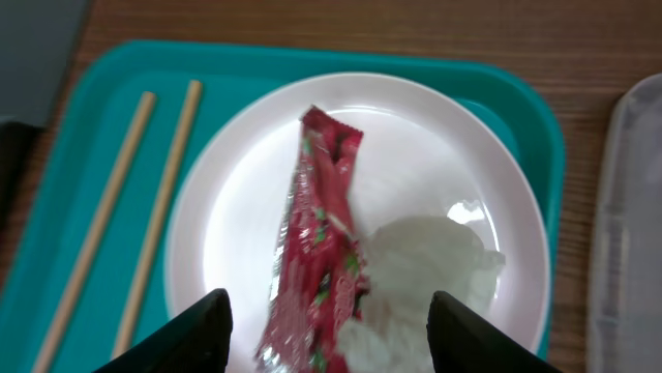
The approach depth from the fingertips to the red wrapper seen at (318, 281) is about five centimetres.
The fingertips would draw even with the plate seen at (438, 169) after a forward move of nine centimetres.
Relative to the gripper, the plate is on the right.
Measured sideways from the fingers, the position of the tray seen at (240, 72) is six centimetres to the left.
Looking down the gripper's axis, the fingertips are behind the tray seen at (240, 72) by sixteen centimetres.
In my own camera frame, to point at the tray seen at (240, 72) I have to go up.
